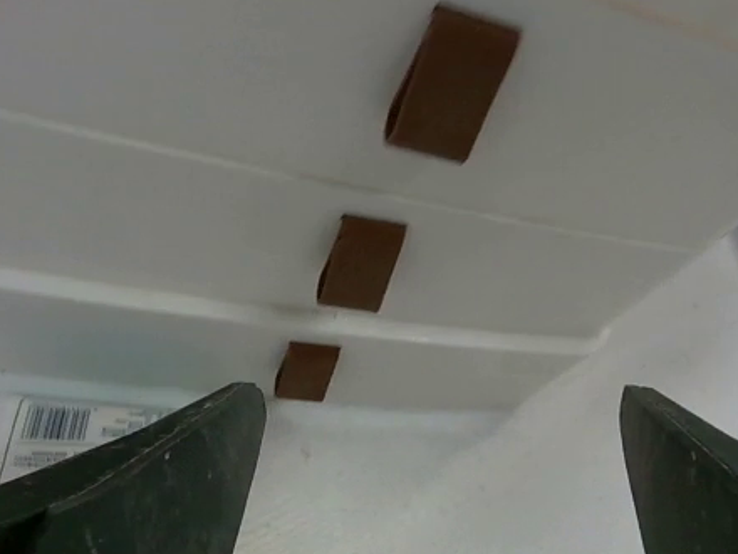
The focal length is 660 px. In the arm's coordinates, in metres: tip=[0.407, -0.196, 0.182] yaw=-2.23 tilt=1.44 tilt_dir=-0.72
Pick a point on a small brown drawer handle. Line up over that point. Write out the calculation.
Small brown drawer handle: pixel (465, 52)
Where the gripper would land: (291, 549)
Error right in the image: about -0.013 m, after correcting for the viewing angle (in raw pixels, the point is right of the landing spot)
Error up in the image: about 0.064 m
Image right, in the arm's axes = (cos(yaw), sin(yaw)) = (cos(-2.23), sin(-2.23)) = (-0.612, -0.790)
Image up, in the arm's axes = (-sin(yaw), cos(yaw)) = (0.790, -0.612)
Move = error right * image right + error up * image up = -0.013 * (-0.612, -0.790) + 0.064 * (0.790, -0.612) = (0.059, -0.029) m
New position = tip + move = (0.407, -0.196) + (0.059, -0.029) = (0.466, -0.225) m
Distance to move = sqrt(0.059^2 + (-0.029)^2) = 0.066 m
Lined up before moving (within 0.02 m)? 0.066 >= 0.02, so no
